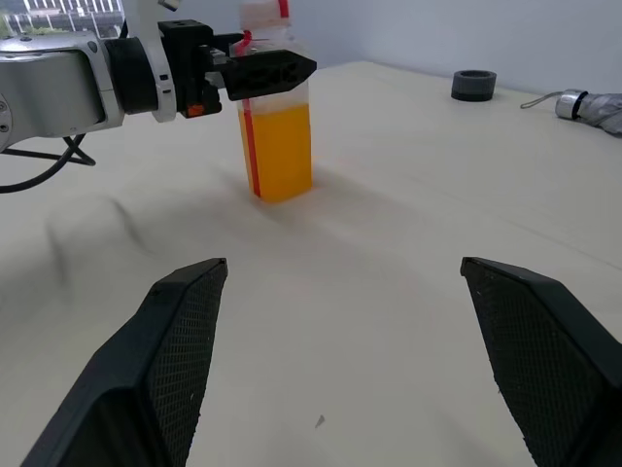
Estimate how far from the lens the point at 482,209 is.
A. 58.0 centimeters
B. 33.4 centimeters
B
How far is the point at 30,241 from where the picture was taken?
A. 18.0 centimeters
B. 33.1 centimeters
B
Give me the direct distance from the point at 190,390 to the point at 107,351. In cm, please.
1.9 centimeters
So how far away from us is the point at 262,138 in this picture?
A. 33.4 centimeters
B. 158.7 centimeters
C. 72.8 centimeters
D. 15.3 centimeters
A
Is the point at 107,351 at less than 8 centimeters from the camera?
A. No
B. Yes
B
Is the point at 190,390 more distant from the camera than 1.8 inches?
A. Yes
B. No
A
